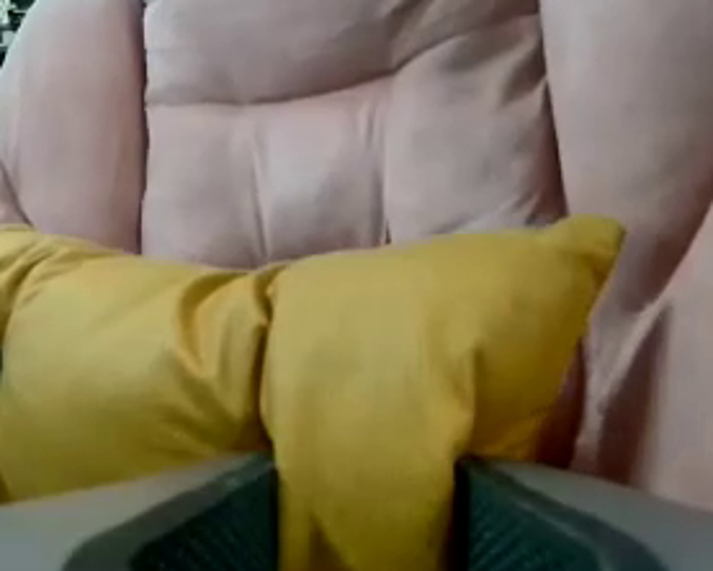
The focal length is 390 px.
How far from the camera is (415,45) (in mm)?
235

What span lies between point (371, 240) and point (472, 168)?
82 mm

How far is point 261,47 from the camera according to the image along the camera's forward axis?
263 millimetres

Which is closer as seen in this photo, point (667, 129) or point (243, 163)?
point (667, 129)

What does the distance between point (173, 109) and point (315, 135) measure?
0.471 ft

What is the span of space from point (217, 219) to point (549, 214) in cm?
23.7

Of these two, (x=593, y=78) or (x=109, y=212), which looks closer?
(x=593, y=78)

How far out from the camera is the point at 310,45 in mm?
254

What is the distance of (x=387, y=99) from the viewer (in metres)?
0.251

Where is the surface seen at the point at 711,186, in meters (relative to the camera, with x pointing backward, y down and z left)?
(-0.119, -0.038, -0.141)

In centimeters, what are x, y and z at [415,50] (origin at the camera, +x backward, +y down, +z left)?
(-23.6, -16.0, -3.9)

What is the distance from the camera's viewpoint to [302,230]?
278 mm

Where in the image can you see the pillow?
(142, 345)

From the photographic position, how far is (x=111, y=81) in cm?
30.2

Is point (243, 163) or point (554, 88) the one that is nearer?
point (554, 88)

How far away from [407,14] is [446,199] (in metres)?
0.132

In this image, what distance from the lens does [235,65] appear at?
0.909ft

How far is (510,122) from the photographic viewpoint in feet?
0.687
